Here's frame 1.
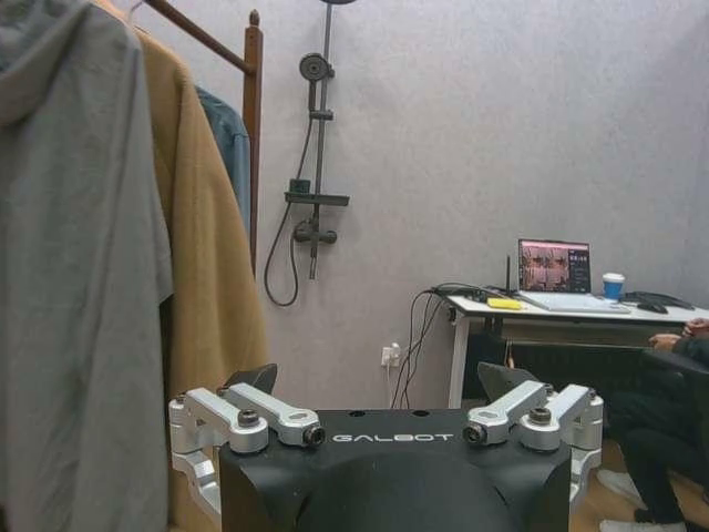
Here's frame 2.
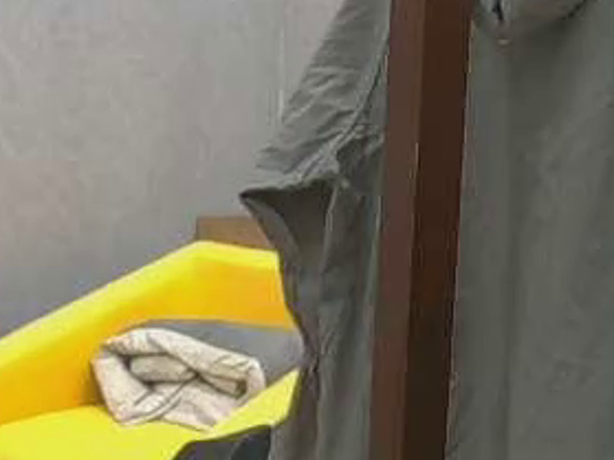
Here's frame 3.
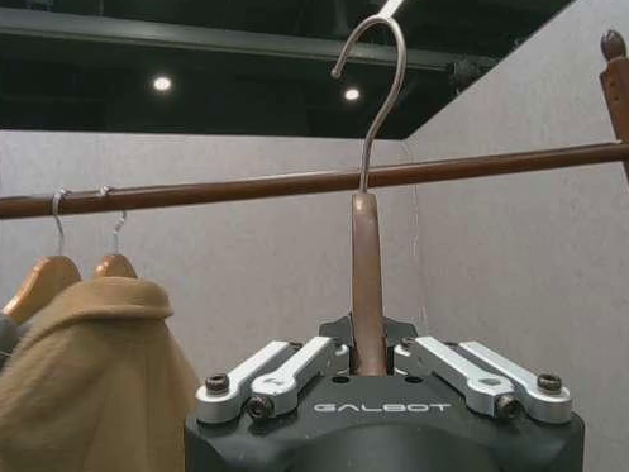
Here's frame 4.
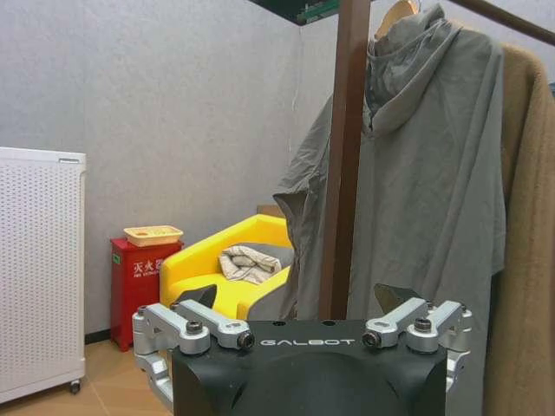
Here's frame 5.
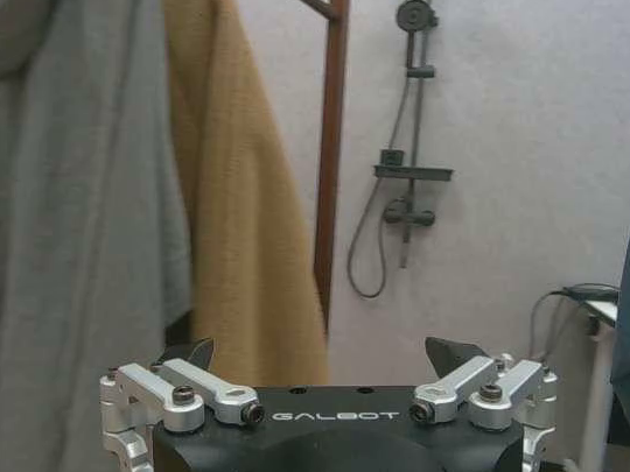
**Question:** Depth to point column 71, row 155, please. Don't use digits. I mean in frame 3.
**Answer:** two hundred twelve centimetres

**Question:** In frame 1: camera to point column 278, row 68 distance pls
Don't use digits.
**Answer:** one hundred ninety-one centimetres

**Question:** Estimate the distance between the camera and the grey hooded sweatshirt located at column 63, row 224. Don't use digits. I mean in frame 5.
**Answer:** thirty-seven centimetres

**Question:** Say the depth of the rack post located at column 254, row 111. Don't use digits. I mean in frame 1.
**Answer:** one hundred fifteen centimetres

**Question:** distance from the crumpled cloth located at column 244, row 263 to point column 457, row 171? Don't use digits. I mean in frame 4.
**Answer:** one hundred fifty-nine centimetres

